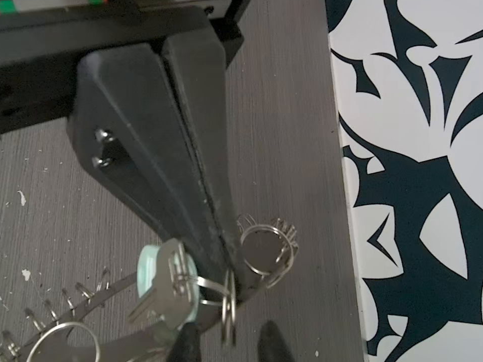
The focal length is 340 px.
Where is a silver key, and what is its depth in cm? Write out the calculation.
Pixel: (171, 280)
Edges: (153, 280), (194, 299)
Size in the image = √((194 - 153)² + (299 - 280)²) = 45 px
Real size ≈ 1.3 cm
Distance = focal length × real size / size in the image = 340 × 1.3 / 45 = 9.8 cm
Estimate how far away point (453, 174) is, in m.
0.530
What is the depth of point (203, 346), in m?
0.412
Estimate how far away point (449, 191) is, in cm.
53.0
